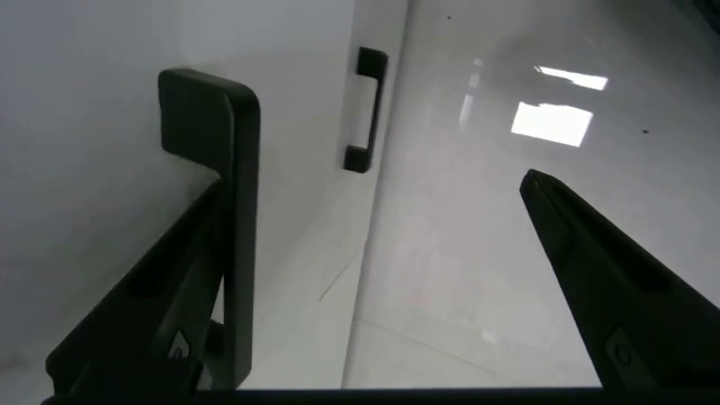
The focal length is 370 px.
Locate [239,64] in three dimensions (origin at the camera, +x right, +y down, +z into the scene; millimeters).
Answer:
(-48, -58, 145)

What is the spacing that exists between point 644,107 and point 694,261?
0.652 ft

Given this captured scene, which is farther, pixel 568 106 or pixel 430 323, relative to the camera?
pixel 430 323

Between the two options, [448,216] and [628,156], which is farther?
[448,216]

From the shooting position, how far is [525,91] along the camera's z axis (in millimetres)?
439

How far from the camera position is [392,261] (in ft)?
1.916

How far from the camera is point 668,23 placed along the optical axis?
37.0 cm

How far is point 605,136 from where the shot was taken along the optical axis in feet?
1.391

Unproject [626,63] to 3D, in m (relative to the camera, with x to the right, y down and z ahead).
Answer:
(0.290, -0.160, 0.393)

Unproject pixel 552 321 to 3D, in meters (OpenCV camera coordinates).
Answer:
(0.281, 0.160, 0.528)

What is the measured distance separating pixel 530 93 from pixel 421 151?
0.497ft

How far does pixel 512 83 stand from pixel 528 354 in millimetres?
403

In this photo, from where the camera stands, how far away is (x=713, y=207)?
0.409m

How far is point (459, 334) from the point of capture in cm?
59.6

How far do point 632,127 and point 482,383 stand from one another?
1.450 feet

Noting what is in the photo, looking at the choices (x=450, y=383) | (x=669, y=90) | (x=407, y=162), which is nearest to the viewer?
(x=669, y=90)

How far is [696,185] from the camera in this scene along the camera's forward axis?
40.7cm

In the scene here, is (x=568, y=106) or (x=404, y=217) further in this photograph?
(x=404, y=217)

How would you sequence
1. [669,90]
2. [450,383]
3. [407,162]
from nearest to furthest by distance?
[669,90]
[407,162]
[450,383]

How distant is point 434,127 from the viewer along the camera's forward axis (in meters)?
0.494

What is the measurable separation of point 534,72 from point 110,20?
1.452 ft

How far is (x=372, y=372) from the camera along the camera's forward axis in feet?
2.257

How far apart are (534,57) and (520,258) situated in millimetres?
263
